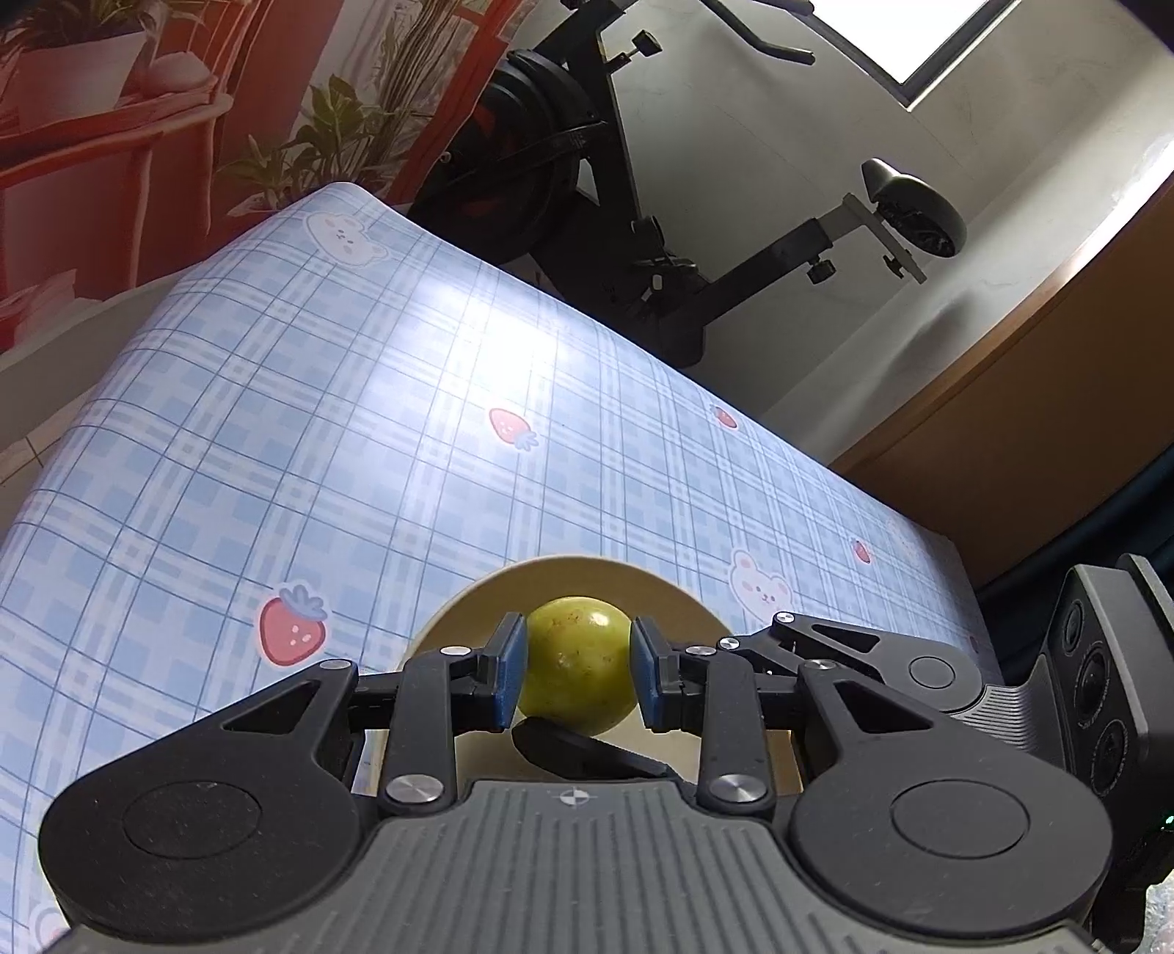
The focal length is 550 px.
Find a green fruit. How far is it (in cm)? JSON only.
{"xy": [577, 684], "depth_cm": 14.4}
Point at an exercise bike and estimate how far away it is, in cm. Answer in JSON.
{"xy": [503, 194], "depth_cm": 95.2}
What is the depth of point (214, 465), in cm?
17.8
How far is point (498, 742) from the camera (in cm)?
17.5
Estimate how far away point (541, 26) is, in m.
0.770
